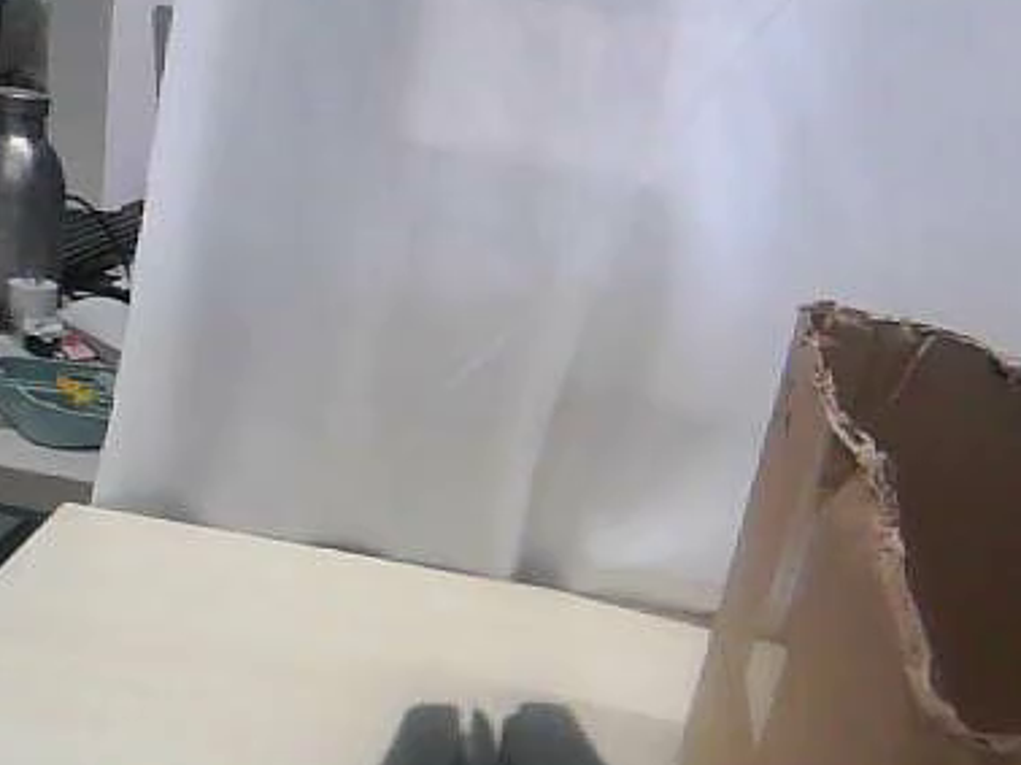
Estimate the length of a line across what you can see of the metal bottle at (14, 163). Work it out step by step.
True span ≈ 14.1 cm
Opposite edges: (14, 90), (14, 277)
Span in the image = 277 - 90 = 187 px
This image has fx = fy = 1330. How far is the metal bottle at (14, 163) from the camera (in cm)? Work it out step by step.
Distance from the camera = focal length * true span / span in the image = 1330 * 14.1 / 187 = 100.3 cm
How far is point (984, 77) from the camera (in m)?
0.62
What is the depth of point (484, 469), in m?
0.70
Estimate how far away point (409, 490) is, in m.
0.71
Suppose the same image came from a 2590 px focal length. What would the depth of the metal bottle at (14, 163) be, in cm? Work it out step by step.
Distance from the camera = focal length * true span / span in the image = 2590 * 14.1 / 187 = 195.3 cm
